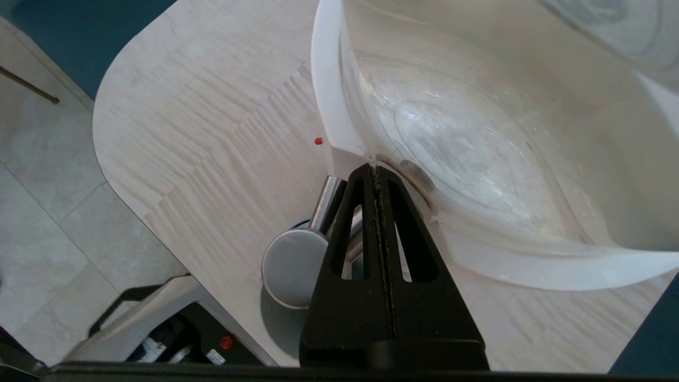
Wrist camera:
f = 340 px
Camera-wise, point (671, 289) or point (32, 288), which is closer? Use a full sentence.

Between point (671, 289) and point (32, 288), the one more in the foreground is point (671, 289).

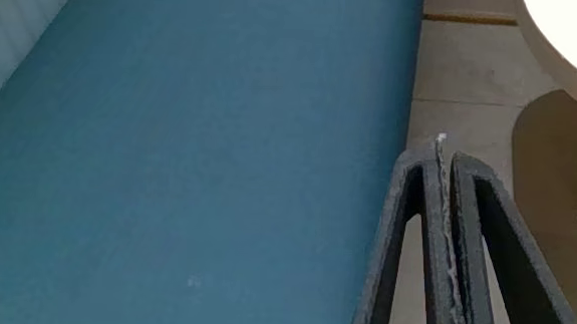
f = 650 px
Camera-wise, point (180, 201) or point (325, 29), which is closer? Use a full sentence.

Between point (180, 201) and point (325, 29), the one more in the foreground is point (180, 201).

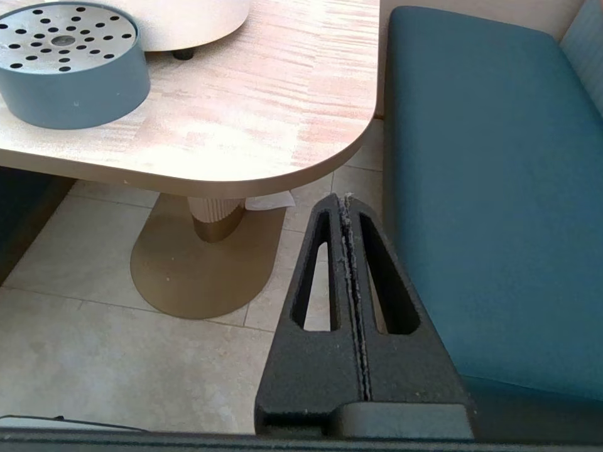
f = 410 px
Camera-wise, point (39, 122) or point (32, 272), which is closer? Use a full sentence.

Between point (39, 122) and point (32, 272), the one more in the foreground is point (39, 122).

